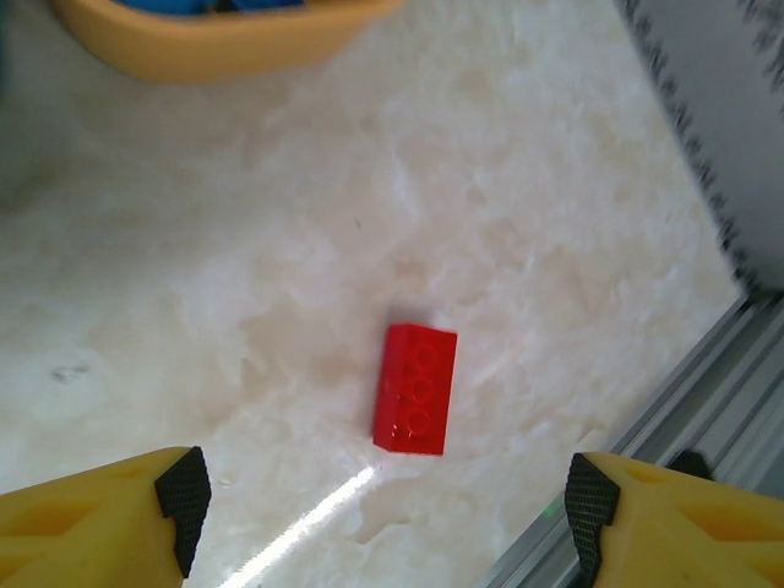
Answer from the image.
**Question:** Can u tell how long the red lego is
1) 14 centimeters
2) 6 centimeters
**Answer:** 2

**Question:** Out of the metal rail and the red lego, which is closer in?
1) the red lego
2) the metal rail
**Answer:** 1

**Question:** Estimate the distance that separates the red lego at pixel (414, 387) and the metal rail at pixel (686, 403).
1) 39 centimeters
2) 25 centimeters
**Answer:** 2

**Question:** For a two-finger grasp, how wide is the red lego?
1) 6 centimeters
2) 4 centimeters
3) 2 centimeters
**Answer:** 2

